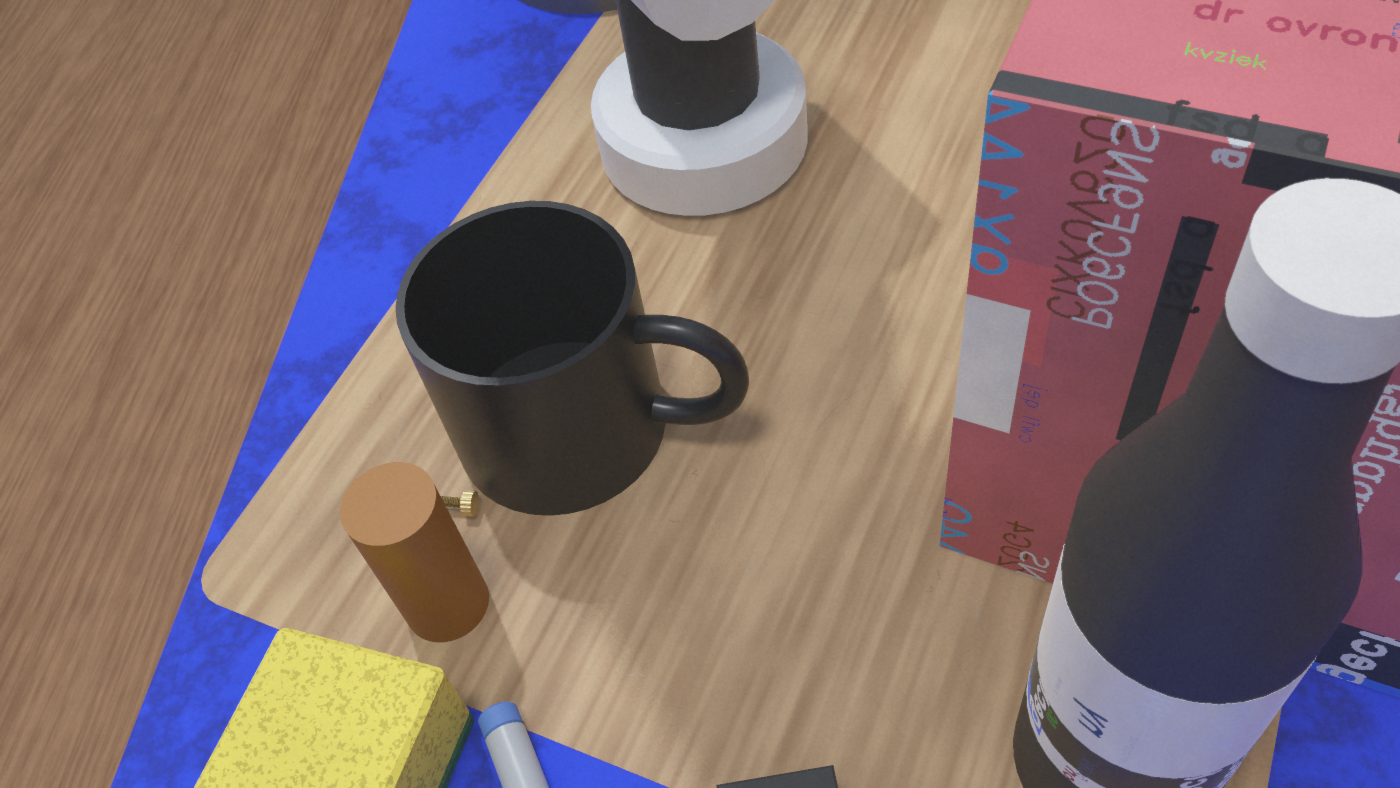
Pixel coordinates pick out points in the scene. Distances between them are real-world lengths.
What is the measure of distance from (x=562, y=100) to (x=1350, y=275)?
1.480ft

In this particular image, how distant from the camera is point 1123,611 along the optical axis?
26.2 centimetres

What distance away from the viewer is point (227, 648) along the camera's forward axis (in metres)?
0.437

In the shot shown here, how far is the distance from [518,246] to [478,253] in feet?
0.049

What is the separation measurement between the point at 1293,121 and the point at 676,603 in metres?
0.254

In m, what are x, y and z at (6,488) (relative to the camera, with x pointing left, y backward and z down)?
(0.915, -1.627, 0.125)

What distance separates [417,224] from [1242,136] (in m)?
0.385

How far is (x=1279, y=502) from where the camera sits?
0.757ft

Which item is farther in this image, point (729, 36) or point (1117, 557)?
point (729, 36)

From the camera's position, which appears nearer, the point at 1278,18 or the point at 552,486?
the point at 1278,18

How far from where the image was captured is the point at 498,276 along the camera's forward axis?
46.1 centimetres

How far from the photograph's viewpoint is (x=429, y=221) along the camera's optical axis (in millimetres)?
554

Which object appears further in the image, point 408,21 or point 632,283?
point 408,21

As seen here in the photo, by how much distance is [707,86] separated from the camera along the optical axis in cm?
50.2

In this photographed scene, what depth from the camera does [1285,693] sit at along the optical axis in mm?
280

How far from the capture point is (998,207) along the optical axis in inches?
11.57

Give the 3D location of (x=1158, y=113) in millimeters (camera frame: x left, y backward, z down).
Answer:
(-96, -259, -59)
